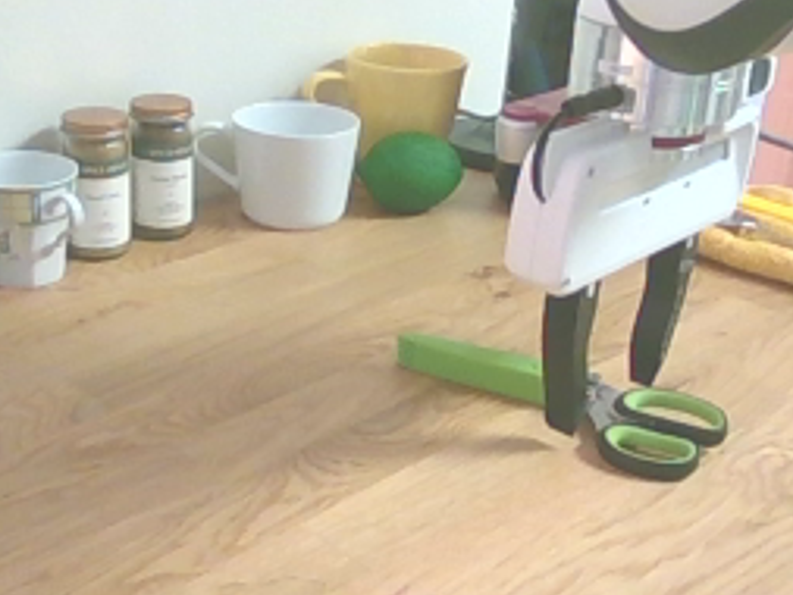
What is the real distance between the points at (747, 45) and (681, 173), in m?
0.19
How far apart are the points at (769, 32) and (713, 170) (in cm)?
23.0
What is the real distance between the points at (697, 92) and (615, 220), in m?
0.07
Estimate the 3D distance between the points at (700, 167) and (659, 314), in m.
0.10
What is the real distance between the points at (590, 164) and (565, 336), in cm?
11.0
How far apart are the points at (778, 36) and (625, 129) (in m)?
0.14
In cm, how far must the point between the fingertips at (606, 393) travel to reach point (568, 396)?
5.3
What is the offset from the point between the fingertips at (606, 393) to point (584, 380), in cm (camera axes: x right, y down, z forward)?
-2.5, -1.0, -4.9
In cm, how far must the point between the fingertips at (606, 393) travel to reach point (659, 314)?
5.7
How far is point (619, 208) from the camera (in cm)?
62.0
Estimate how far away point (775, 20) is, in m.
0.46
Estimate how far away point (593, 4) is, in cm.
61.0
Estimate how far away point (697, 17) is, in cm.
47.0
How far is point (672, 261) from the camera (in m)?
0.71
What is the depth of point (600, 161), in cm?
59.1
